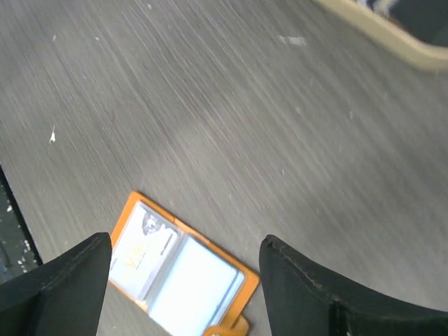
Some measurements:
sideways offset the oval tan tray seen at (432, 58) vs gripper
16.2cm right.

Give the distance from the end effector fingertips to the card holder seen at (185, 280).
19.8cm.

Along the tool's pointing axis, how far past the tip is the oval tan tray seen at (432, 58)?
13.4cm.

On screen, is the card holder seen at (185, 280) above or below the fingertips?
Below.

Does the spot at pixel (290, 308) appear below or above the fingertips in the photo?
Below.

